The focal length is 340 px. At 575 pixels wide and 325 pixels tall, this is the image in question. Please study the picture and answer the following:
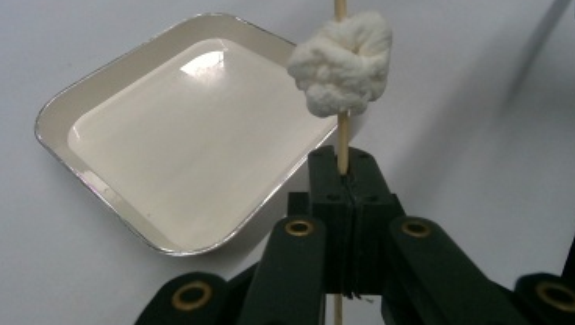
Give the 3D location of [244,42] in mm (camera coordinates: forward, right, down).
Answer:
(251, -32, -89)

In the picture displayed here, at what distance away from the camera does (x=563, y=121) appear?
0.202m

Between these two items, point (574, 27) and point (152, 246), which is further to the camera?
point (574, 27)

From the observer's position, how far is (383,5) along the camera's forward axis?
0.286 metres

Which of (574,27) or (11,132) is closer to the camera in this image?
(11,132)

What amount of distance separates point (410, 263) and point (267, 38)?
208 mm

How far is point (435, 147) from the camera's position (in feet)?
0.640

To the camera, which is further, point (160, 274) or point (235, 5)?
point (235, 5)

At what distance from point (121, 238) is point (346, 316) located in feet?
0.375

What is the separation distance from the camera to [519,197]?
0.173m

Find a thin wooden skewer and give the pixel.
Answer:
(342,135)

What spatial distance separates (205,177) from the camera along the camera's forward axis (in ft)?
0.619

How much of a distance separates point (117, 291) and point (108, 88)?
13.3 cm

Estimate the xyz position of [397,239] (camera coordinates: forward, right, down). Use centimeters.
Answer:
(6.7, 2.2, 1.6)

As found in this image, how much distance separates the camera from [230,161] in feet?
0.636

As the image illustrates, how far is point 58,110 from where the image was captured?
0.206 meters

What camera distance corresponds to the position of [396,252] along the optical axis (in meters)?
0.066

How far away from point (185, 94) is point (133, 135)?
43mm

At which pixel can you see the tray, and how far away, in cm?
[96,100], 22.1 cm
